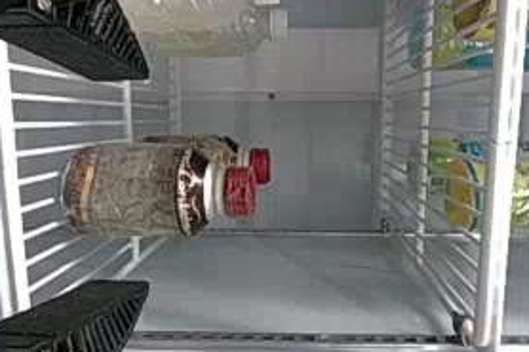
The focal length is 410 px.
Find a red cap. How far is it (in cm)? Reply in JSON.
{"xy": [240, 177], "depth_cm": 29.6}
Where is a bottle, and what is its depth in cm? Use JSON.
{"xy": [143, 189], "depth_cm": 28.0}
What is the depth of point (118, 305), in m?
0.152
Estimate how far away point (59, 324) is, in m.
0.125
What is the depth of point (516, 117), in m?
0.222
